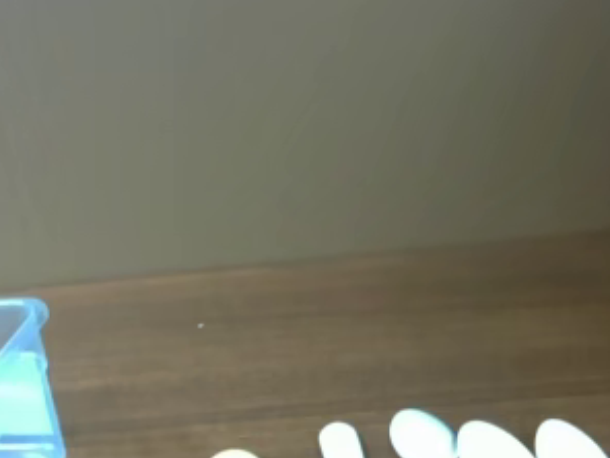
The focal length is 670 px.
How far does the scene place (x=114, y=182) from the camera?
1.931 ft

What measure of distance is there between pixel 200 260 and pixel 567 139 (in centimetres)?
35.3

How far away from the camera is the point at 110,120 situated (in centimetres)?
56.8

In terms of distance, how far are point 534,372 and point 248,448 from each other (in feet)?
0.644

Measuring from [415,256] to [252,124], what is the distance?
0.633 feet

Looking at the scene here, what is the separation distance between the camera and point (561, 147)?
0.605 m

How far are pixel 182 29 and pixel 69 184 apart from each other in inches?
6.52

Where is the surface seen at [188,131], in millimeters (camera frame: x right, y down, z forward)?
(-97, -82, 575)

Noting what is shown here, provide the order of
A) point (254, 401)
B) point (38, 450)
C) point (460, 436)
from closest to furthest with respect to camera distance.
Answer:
point (460, 436) → point (38, 450) → point (254, 401)

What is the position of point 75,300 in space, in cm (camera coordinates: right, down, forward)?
(-20.3, 6.4, 59.8)

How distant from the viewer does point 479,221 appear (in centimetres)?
62.6

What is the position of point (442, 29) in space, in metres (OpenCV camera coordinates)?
(0.113, -0.163, 0.557)

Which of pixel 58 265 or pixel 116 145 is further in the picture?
pixel 58 265

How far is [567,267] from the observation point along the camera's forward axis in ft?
1.902

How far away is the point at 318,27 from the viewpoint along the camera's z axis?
548 mm

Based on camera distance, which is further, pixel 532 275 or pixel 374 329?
pixel 532 275

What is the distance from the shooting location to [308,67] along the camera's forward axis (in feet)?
1.837

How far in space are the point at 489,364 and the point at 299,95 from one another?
269 mm

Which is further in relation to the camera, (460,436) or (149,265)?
(149,265)

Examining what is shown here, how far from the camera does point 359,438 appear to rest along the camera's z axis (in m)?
0.390

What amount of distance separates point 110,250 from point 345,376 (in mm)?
272

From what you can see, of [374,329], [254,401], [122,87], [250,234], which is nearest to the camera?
[254,401]

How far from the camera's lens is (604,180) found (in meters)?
0.621
